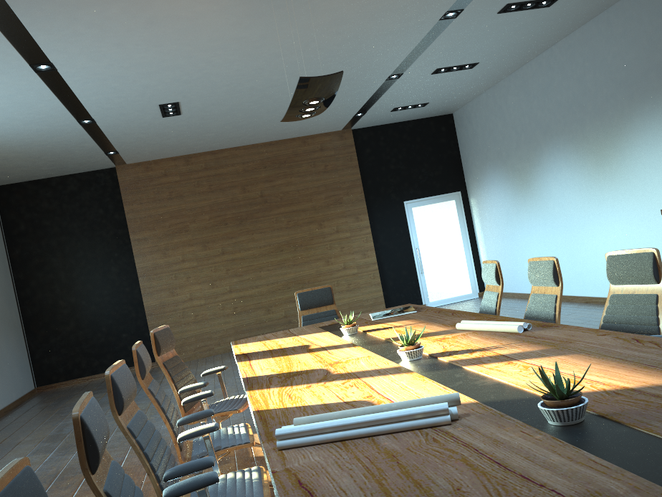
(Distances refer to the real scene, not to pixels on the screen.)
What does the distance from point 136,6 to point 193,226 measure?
261 inches

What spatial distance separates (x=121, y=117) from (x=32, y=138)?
1301mm

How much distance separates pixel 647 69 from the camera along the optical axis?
741 centimetres

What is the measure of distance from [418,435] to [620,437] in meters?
0.61

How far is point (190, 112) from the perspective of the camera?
8.89 metres

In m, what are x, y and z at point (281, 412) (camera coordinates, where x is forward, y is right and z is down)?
(2.71, -0.21, 0.71)

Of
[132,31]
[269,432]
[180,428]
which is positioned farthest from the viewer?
[132,31]

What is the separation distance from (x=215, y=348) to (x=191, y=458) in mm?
8072

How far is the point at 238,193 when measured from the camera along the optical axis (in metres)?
11.8

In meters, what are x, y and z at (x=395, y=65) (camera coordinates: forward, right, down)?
(8.54, 0.86, -2.42)

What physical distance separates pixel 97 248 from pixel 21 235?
1.29 metres

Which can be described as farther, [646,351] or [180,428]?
[180,428]

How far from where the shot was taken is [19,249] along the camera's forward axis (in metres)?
11.2

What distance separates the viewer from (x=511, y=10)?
722cm

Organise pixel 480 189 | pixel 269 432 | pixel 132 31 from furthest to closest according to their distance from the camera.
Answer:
1. pixel 480 189
2. pixel 132 31
3. pixel 269 432

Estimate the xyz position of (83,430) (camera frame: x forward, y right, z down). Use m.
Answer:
(1.87, -0.74, 0.54)

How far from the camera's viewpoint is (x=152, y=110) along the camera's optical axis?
8370 mm

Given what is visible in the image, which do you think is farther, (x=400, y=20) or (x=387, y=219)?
(x=387, y=219)

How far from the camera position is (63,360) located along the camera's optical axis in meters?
11.2

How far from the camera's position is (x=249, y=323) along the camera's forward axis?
38.6 feet

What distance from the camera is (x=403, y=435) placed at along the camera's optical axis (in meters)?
2.07

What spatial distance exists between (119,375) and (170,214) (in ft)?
29.7
